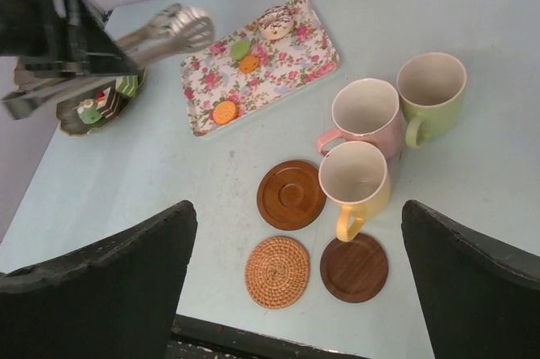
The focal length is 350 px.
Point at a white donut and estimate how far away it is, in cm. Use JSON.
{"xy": [274, 22], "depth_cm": 65.8}
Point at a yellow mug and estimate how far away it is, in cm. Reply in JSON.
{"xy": [354, 170], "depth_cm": 46.0}
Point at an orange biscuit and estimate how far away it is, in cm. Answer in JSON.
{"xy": [225, 112], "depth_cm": 63.7}
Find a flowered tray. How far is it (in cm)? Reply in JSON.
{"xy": [299, 58], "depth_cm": 64.0}
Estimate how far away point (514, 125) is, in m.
0.47
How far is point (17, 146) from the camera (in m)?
0.81
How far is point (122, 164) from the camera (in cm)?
68.9
